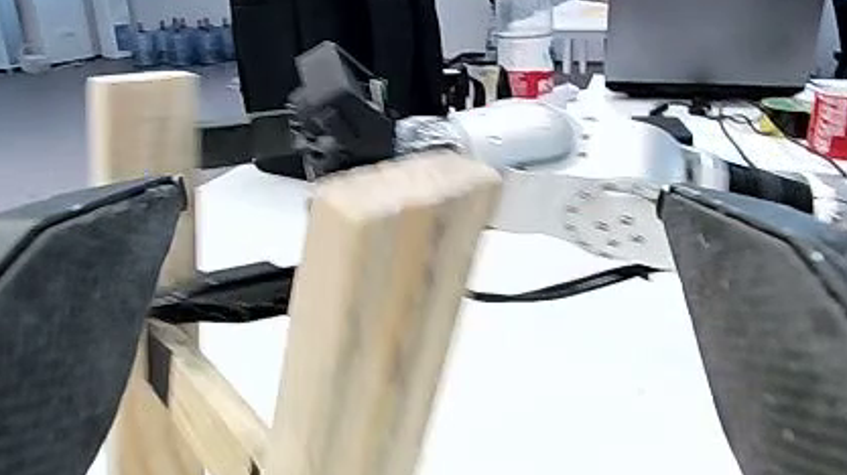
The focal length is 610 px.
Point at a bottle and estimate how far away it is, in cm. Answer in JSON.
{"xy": [525, 13], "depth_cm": 87.8}
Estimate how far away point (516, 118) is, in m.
0.29
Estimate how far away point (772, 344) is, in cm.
6.8
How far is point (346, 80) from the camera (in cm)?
23.9
